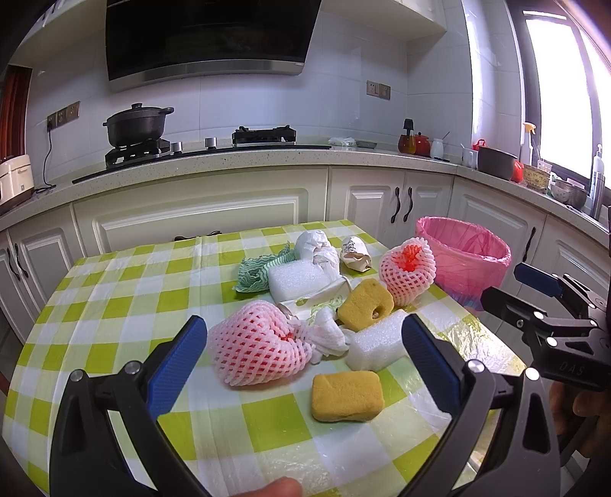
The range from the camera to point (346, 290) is 30.6 centimeters.
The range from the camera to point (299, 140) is 109.8 centimeters.
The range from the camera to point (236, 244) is 52.3 centimeters.
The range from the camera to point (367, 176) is 68.0 centimeters.
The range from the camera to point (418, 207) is 81.6 centimeters.
